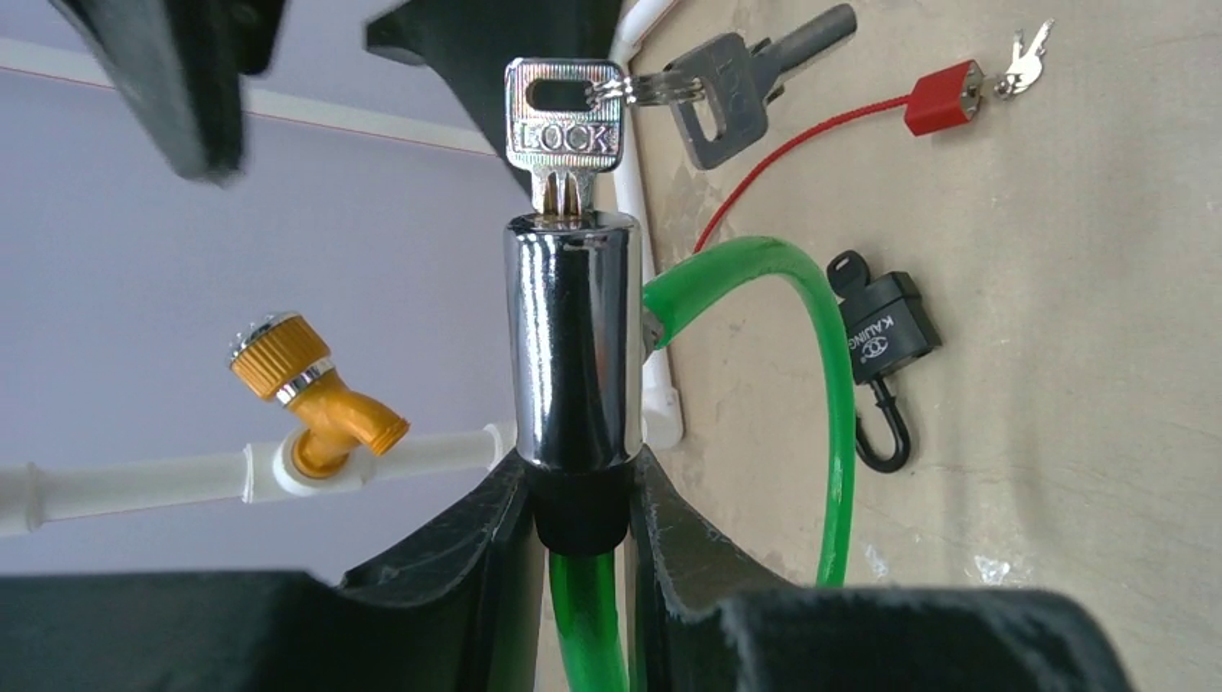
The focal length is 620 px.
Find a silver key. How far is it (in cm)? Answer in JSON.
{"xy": [562, 143], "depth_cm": 9.3}
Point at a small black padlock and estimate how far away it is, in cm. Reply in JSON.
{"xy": [892, 338], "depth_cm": 34.7}
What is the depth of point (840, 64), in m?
0.406
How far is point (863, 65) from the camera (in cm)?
39.2
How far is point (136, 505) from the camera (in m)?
0.312
